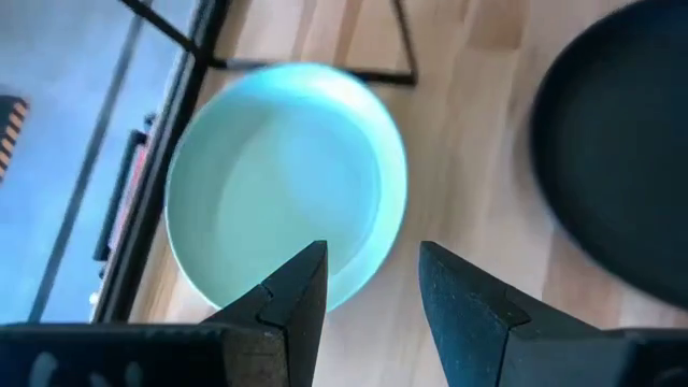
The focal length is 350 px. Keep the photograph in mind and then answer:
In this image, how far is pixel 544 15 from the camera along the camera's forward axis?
25.9cm

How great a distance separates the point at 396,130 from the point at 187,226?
0.187 meters

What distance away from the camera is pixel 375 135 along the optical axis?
0.853ft

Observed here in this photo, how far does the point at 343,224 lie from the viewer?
0.273m

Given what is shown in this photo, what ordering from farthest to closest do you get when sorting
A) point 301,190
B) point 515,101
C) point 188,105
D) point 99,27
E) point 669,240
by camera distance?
1. point 99,27
2. point 188,105
3. point 301,190
4. point 515,101
5. point 669,240

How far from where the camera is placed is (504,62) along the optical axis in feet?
0.857

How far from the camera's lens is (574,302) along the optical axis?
22.0 centimetres

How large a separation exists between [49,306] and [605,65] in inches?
79.50

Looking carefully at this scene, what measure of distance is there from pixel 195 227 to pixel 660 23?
0.367 meters

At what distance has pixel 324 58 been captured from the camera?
0.308 metres

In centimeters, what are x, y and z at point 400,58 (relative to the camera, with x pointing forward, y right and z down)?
(28.7, 4.5, -11.4)

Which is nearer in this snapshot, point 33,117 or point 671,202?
point 671,202

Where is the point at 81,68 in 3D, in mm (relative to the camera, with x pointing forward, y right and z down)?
(1723, -1328, -643)

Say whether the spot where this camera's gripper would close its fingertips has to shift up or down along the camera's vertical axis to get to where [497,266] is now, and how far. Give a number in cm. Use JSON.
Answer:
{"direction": "down", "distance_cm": 2.8}

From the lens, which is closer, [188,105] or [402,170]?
[402,170]

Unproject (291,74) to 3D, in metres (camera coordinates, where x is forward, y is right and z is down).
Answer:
(0.278, -0.044, -0.098)

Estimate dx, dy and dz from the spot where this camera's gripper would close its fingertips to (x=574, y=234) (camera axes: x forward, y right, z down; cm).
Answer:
(9.7, 12.6, 0.4)

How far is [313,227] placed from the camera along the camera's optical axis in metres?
0.281

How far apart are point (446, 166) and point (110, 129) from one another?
1781 millimetres

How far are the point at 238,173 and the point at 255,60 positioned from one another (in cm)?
10.9

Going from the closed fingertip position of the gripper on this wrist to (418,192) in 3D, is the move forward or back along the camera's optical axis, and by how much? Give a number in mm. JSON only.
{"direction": "forward", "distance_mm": 152}

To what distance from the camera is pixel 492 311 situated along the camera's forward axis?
0.065 meters

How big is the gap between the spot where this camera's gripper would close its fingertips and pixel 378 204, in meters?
0.146

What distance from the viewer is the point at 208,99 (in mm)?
337

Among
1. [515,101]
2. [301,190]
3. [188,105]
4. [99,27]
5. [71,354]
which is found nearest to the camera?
[71,354]
